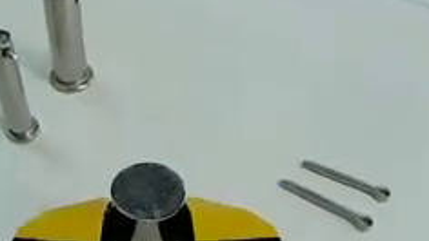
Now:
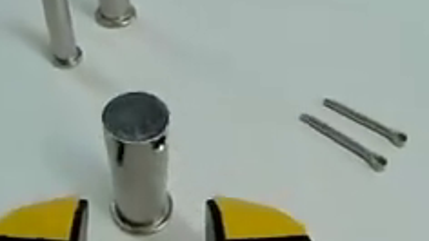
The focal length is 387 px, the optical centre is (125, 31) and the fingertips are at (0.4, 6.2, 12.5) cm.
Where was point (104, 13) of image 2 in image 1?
[59, 77]
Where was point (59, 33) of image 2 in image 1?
[12, 106]
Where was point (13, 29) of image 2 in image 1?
out of view
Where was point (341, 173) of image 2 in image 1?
[326, 235]
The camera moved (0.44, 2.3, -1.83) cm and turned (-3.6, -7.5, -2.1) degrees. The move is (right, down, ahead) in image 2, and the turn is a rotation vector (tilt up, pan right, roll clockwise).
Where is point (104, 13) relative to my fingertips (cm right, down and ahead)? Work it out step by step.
In image 1: (59, 77)
Lens distortion: small
With the camera's turn undone = (59, 77) rotated by (3.6, 7.5, 2.1) degrees = (109, 51)
Disparity in y = 51 - 13 = 38 px
Pixels from centre = 51 - 31 = 20 px
Depth = (focal length * move down - pixels from centre * move ahead) / disparity = (387 * 2.3 - 20 * (-1.83)) / 38 = (890.1 - (-36.6)) / 38 = 926.7 / 38 = 24.4 cm
Right of the camera = (x - centre x) * depth / focal length = (104 - 125) * 24.4 / 387 = -1.3 cm
Down from the camera = (y - centre y) * depth / focal length = (13 - 31) * 24.4 / 387 = -1.1 cm
Offset = (right, down, depth) - fingertips = (-1.3, -1.1, 24.4) - (0.4, 6.2, 12.5) = (-1.7, -7.3, 11.9) cm
If I closed now, would that point be between the fingertips? no
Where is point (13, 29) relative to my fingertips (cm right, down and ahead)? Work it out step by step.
In image 1: out of view, so can't triangulate
Depth by eye ≈ 25.3 cm
Right of the camera ≈ -7.5 cm
Down from the camera ≈ -0.1 cm
Offset = (right, down, depth) - fingertips = (-7.5, -0.1, 25.3) - (0.4, 6.2, 12.5) = (-7.9, -6.3, 12.8) cm
If I closed now, would that point be between the fingertips? no
